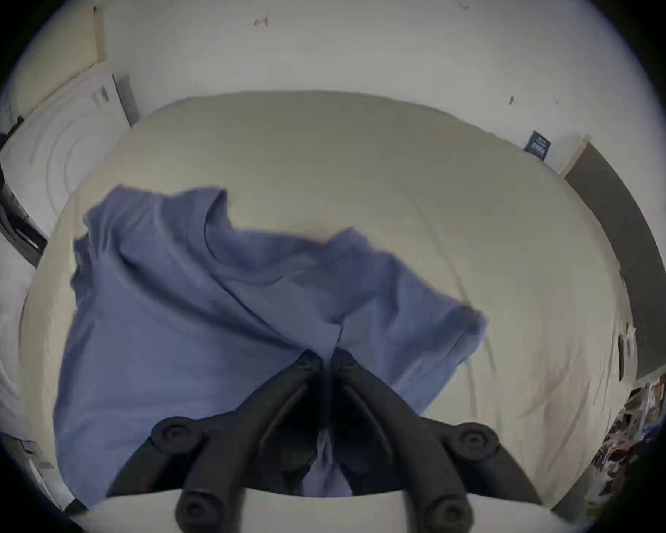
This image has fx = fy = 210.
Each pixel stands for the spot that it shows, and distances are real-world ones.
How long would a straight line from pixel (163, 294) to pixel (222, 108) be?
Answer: 508 millimetres
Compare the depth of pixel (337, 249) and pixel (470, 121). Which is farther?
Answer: pixel (470, 121)
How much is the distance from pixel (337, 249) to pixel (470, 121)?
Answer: 897 millimetres
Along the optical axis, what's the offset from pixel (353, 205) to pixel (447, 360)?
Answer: -79 millimetres
